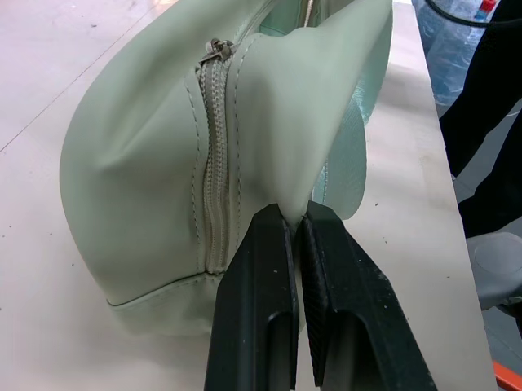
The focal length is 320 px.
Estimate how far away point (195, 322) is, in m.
0.132
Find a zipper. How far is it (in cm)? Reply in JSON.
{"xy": [214, 65], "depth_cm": 9.2}
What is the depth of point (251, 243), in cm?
7.0
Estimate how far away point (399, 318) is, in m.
0.059
